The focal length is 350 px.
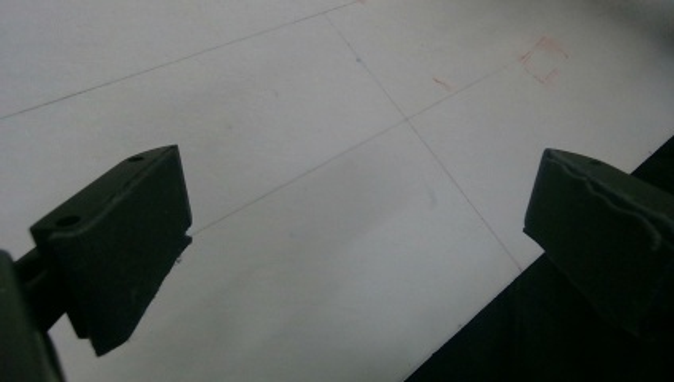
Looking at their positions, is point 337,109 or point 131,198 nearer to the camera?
point 131,198

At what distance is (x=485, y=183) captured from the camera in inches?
8.06

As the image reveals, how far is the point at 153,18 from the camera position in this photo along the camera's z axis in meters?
0.197

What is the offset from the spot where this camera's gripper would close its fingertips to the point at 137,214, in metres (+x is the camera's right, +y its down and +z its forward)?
(-0.045, 0.009, -0.039)

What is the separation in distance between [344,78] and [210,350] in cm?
16.2

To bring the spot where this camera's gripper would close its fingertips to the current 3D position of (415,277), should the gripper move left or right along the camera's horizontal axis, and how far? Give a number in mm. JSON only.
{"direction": "right", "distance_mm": 35}

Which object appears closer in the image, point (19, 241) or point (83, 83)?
point (19, 241)

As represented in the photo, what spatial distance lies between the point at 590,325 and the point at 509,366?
0.055 metres

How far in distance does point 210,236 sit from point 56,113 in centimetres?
9.6

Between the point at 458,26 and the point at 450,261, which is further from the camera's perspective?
the point at 458,26

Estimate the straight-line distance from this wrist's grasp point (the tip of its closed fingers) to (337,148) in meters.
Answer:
0.086

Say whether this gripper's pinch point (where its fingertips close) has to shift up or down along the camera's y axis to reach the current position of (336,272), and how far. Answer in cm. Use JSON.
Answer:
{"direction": "down", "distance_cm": 4.4}

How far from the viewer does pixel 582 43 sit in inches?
10.82

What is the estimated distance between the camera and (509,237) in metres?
0.194

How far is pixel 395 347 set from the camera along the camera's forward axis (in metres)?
0.159

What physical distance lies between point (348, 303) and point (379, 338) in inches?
0.82

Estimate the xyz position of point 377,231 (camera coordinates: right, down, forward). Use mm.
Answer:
(21, 21, 178)

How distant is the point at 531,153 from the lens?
221 millimetres

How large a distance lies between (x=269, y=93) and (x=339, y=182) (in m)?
0.065

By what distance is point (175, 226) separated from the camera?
8.2cm

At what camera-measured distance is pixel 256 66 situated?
0.200 metres

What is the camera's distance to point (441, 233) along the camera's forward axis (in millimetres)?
186

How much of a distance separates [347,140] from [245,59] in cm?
7.7

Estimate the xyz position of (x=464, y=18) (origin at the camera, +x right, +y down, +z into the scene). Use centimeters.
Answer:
(9.5, -12.9, 25.5)

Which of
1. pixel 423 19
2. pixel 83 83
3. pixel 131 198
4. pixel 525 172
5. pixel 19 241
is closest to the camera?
pixel 131 198

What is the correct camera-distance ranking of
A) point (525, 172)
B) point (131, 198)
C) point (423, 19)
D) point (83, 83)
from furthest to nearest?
point (423, 19), point (525, 172), point (83, 83), point (131, 198)

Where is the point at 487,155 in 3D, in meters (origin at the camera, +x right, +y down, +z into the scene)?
(0.093, -0.022, 0.213)
